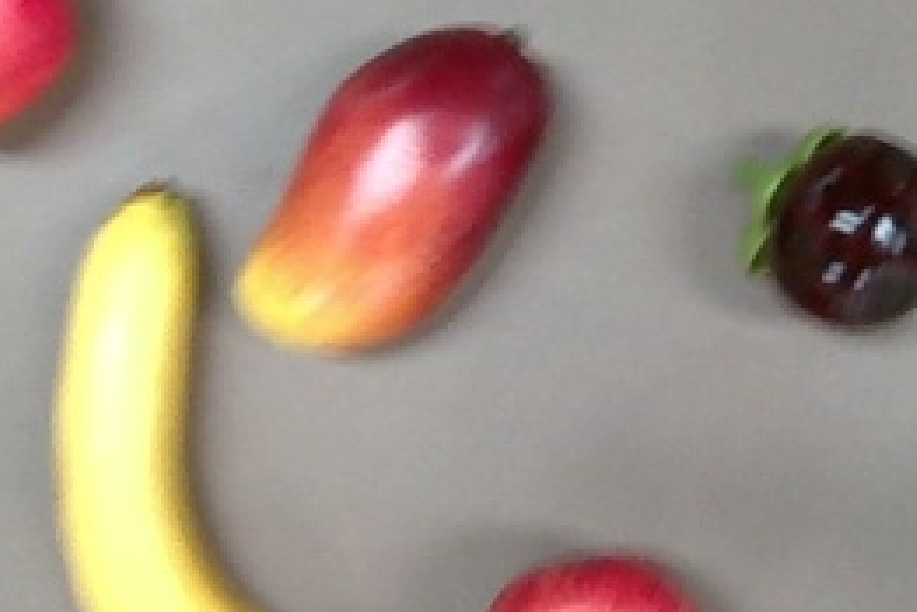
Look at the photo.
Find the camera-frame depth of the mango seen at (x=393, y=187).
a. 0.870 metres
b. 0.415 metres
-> b.
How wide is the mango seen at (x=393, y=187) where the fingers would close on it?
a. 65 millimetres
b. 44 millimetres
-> a.
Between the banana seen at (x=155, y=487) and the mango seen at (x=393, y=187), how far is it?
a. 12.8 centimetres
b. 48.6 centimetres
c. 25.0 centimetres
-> a.
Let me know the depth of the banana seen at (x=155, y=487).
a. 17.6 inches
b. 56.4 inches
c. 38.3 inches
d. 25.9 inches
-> a.
